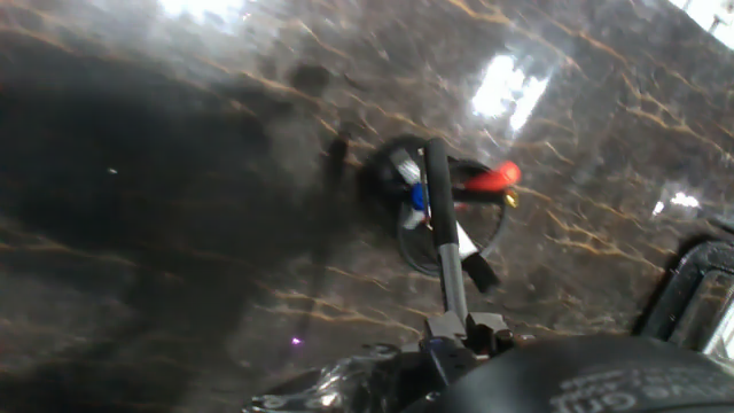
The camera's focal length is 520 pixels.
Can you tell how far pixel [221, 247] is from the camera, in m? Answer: About 0.421 m.
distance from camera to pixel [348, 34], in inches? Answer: About 15.7 in.
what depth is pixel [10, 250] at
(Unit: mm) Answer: About 369 mm.
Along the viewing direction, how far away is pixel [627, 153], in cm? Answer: About 53.2 cm.
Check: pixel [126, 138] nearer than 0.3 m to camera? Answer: No.
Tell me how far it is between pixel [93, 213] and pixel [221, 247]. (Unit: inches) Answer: About 3.7 in.
